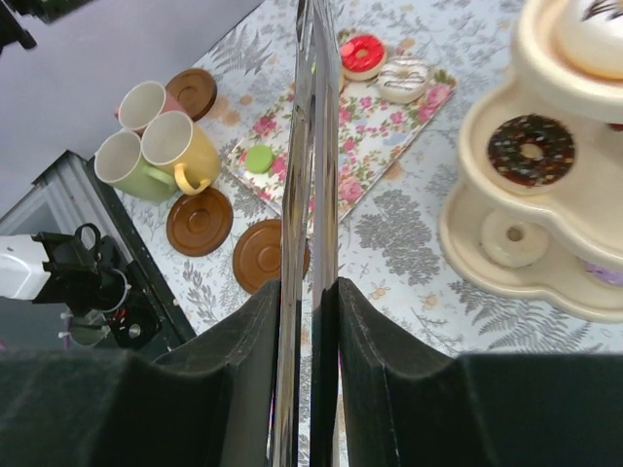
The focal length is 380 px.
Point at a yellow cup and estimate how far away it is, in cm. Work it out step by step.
Pixel: (176, 146)
Edge pixels: (151, 121), (212, 182)
Span in the image = √((212 − 151)² + (182 − 121)²) = 86 px
True span ≈ 11.6 cm
Distance = focal length × true span / span in the image = 380 × 11.6 / 86 = 51.3 cm
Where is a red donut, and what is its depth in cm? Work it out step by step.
Pixel: (357, 62)
Edge pixels: (344, 65), (379, 41)
Span in the image = √((379 − 344)² + (65 − 41)²) = 42 px
True span ≈ 5.9 cm
Distance = focal length × true span / span in the image = 380 × 5.9 / 42 = 53.4 cm
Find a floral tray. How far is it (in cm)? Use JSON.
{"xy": [380, 128], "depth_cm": 53.4}
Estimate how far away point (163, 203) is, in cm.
61.5
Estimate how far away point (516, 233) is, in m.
0.42
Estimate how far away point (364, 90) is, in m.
0.56
